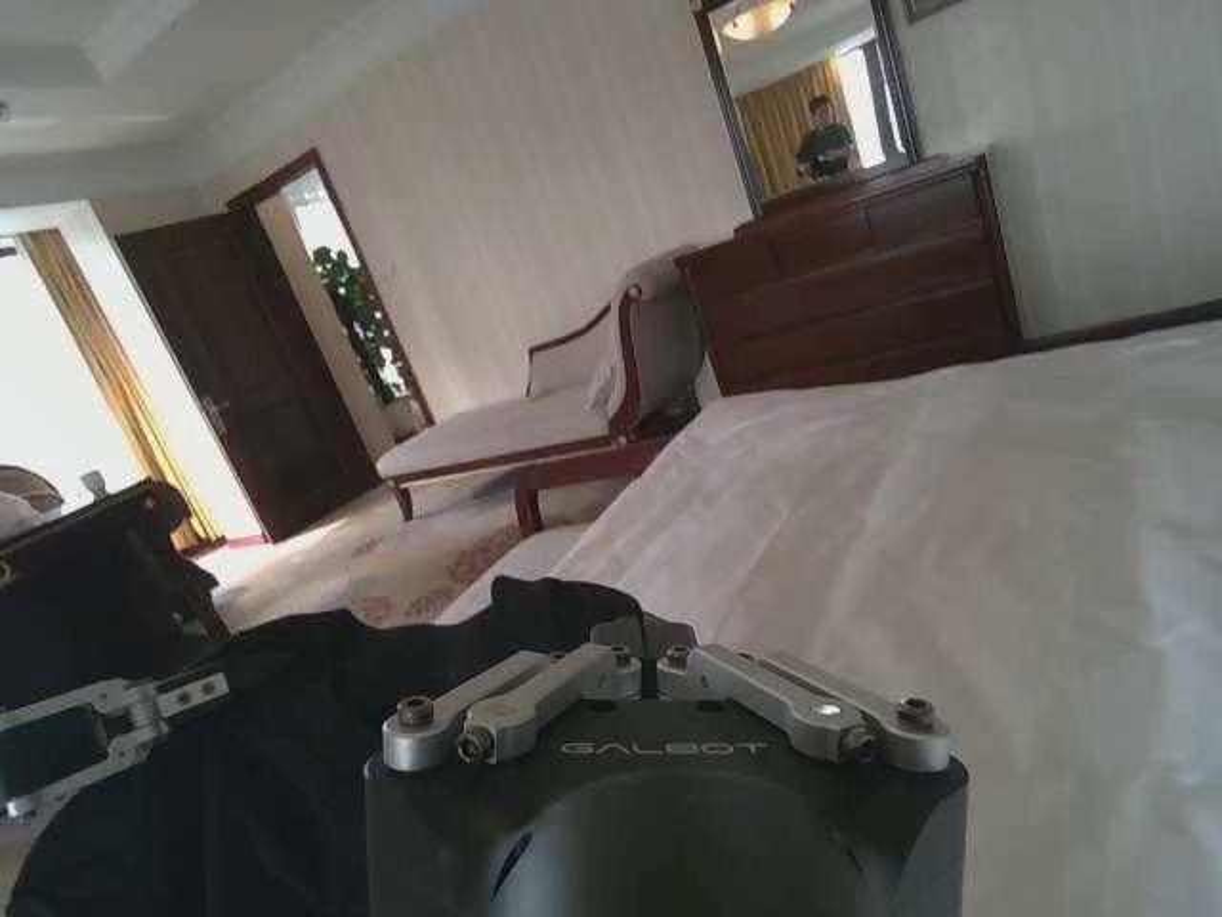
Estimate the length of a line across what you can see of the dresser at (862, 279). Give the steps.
True size ≈ 110.9 cm
Edge pixels: (700, 313), (1003, 251)
Apparent size = √((1003 - 700)² + (313 - 251)²) = 309 px
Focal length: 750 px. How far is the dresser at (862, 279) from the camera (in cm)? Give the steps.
Depth = focal length · true size / apparent size = 750 · 110.9 / 309 = 269.2 cm
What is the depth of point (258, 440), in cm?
458.4
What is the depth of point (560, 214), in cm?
371.2
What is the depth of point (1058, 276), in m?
2.853
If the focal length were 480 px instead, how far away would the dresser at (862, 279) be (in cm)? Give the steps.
Depth = focal length · true size / apparent size = 480 · 110.9 / 309 = 172.3 cm
